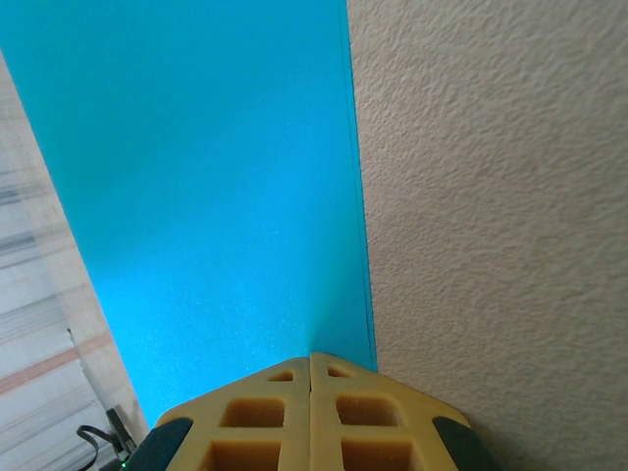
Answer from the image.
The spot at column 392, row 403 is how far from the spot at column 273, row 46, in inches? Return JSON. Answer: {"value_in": 2.6}
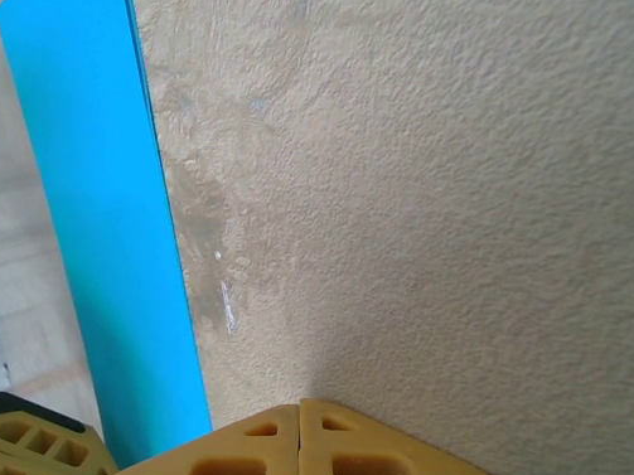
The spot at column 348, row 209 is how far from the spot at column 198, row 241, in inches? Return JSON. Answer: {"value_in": 2.0}
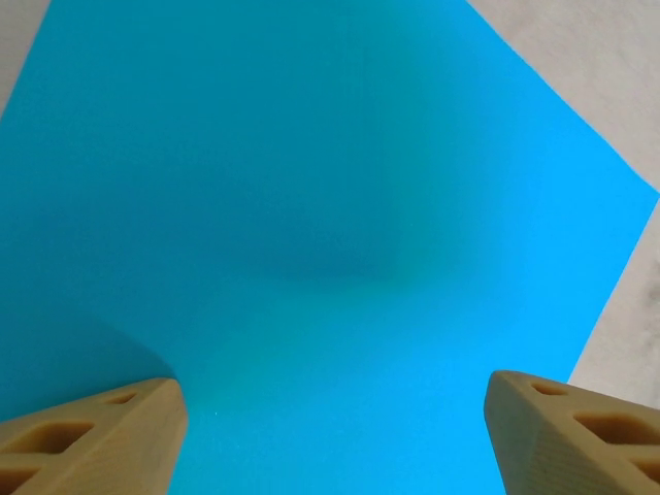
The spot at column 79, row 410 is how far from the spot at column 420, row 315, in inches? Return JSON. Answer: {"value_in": 3.4}
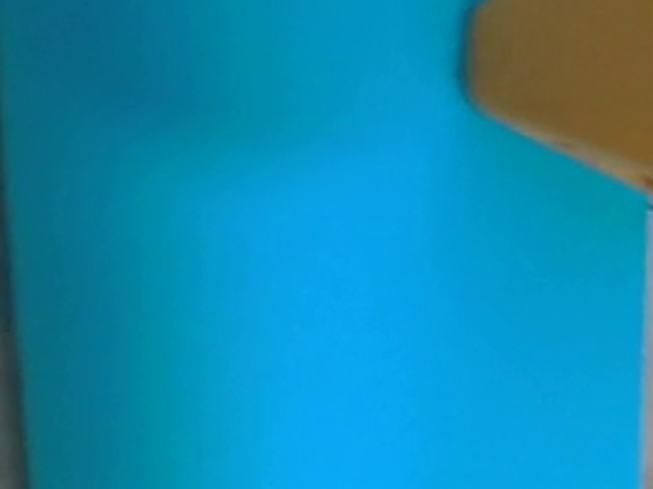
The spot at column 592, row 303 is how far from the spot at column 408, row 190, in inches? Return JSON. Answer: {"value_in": 1.6}
